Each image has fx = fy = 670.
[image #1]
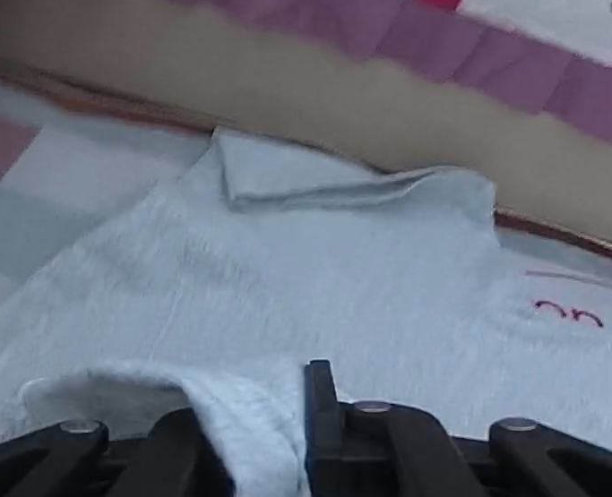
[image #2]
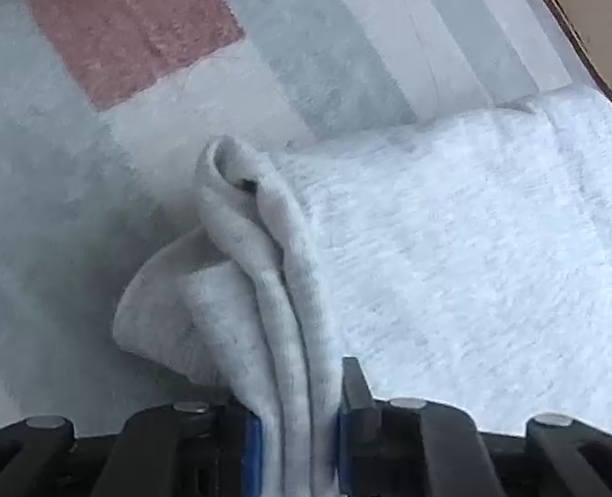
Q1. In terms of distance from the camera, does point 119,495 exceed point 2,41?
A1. no

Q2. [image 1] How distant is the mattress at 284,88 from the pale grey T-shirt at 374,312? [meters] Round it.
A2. 0.15 m

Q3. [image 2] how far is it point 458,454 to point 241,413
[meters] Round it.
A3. 0.04 m

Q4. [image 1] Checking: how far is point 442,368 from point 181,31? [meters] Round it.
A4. 0.24 m

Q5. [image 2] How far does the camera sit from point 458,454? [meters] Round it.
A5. 0.09 m

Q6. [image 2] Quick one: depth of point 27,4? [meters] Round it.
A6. 0.16 m

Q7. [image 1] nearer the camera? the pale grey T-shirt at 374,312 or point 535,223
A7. the pale grey T-shirt at 374,312

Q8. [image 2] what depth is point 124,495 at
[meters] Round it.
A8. 0.08 m

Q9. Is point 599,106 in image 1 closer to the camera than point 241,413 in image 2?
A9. no

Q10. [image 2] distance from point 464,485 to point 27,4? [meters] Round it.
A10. 0.16 m

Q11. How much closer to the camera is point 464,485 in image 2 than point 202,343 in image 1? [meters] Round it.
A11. 0.21 m

